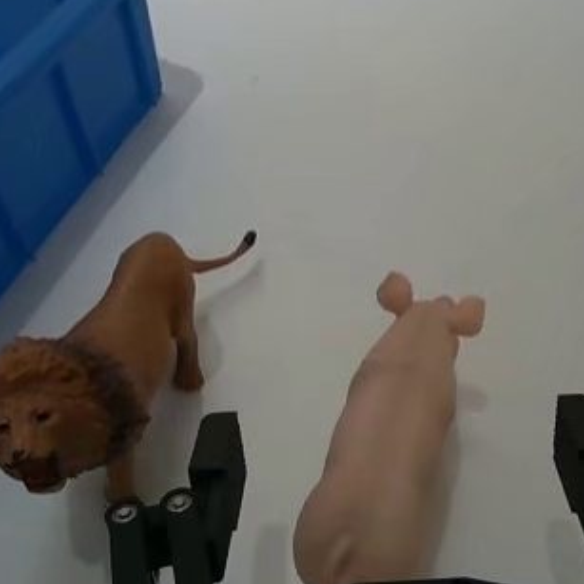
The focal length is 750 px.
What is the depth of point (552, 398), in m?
0.240
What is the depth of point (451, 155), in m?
0.318
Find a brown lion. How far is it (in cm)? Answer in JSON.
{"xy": [96, 379], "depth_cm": 16.8}
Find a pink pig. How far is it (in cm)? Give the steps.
Location: (408, 379)
Endpoints: (335, 426), (445, 456)
Apparent size = sqrt((445 - 335)^2 + (456 - 426)^2) = 114 px
Physical size ≈ 3.0 cm
Depth = focal length * physical size / apparent size = 750 * 3.0 / 114 = 19.7 cm
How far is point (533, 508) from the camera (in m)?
0.215
